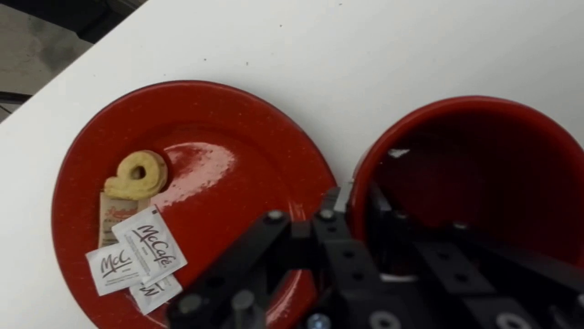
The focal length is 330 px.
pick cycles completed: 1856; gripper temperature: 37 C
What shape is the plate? The plate is round.
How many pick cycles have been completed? 1856 pick cycles have been completed.
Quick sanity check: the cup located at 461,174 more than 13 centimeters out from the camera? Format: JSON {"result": true}
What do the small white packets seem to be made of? They seem to be made of paper.
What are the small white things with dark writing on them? They are small McCafé packets.
